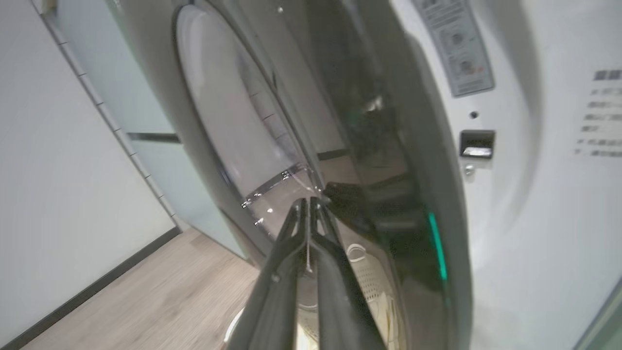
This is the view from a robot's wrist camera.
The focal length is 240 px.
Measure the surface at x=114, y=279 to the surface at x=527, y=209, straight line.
1.185 meters.

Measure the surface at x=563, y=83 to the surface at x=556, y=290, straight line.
0.156 meters.

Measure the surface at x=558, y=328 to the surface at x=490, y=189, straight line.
0.151 meters.

